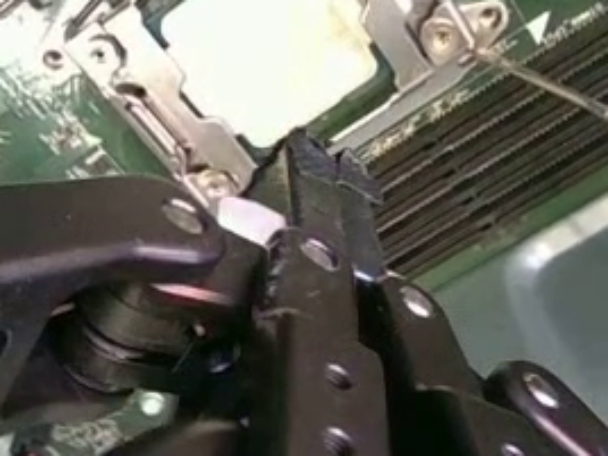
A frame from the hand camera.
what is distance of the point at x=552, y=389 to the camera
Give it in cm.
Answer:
12.1 centimetres.
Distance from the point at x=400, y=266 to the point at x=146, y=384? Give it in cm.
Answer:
15.9 centimetres.
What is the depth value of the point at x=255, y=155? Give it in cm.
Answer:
23.3 centimetres.
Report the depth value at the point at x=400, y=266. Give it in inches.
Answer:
10.2 inches.
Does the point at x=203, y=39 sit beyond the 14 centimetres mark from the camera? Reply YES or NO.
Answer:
YES.
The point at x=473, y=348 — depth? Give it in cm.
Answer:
24.3 centimetres.
